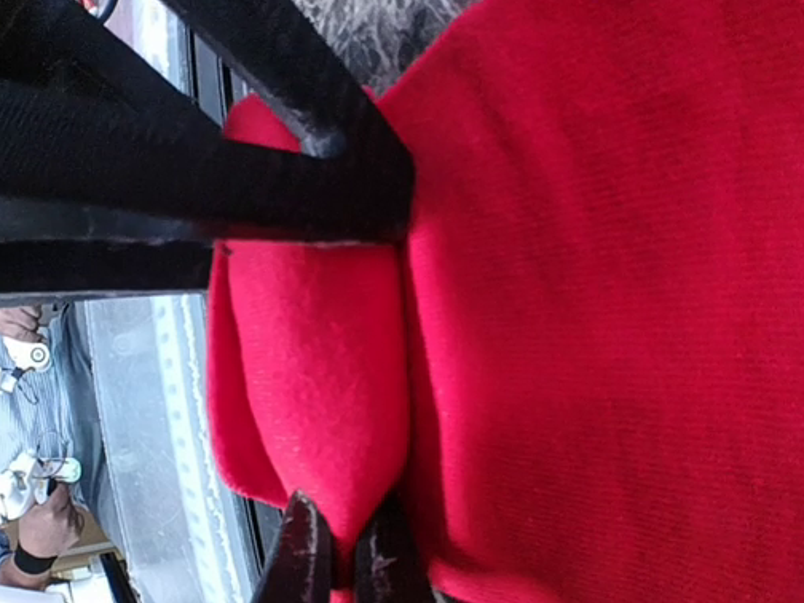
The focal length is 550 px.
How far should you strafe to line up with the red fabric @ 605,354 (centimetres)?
From here, 2.7 centimetres right.
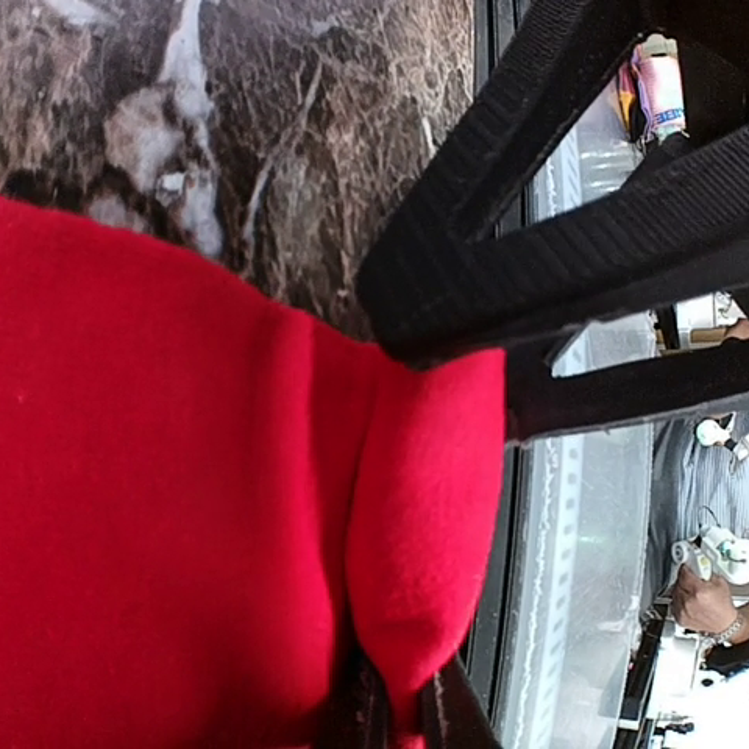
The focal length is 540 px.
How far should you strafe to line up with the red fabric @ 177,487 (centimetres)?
From here, 2.7 centimetres left.
